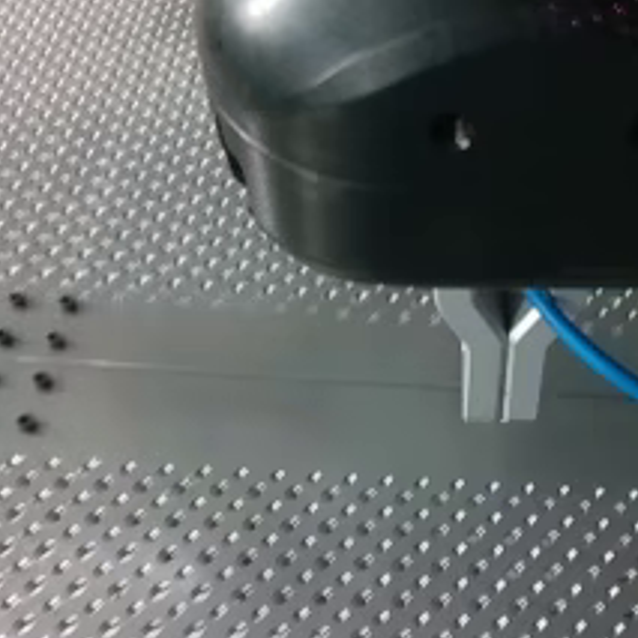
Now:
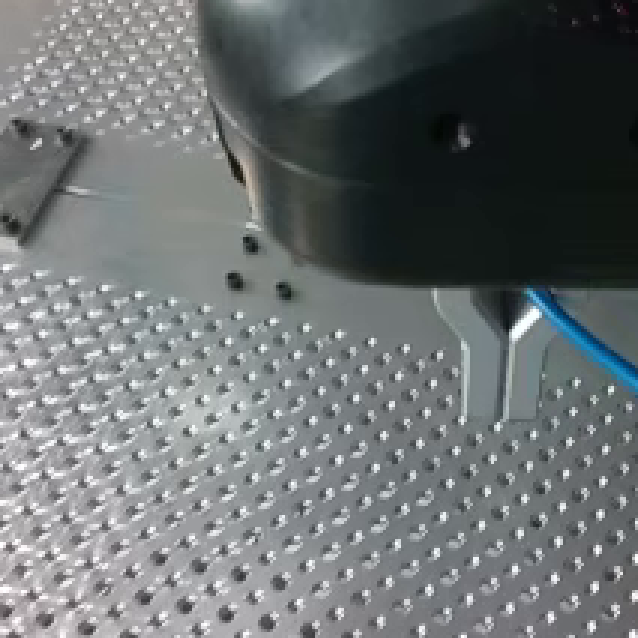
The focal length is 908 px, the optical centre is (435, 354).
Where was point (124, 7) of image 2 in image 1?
out of view
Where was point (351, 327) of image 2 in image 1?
[108, 457]
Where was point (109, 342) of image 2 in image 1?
out of view
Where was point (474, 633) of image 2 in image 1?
out of view
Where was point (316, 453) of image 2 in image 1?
[71, 604]
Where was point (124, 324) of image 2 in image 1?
out of view
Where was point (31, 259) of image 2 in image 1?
out of view
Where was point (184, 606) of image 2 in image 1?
out of view
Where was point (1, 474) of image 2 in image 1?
out of view
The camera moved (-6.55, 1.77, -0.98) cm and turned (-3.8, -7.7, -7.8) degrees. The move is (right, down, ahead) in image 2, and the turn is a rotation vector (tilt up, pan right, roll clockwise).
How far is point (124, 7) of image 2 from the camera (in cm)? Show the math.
Match in image 1: out of view, so can't triangulate
Depth by eye ~ 68.3 cm
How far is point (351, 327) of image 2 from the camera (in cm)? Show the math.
Match in image 1: (108, 457)
Lens distortion: small
Without the rotation = (108, 457) rotated by (3.8, 7.7, 7.8) degrees = (235, 358)
Parallax in x = 235 - 351 = -116 px
Pixels from centre = 235 - 435 = -200 px
Depth = (focal length * move right - pixels from centre * move ahead) / parallax = (908 * (-6.55) - (-200) * (-0.98)) / (-116) = (-5947.4 - 196) / (-116) = -6143.4 / (-116) = 53.0 cm
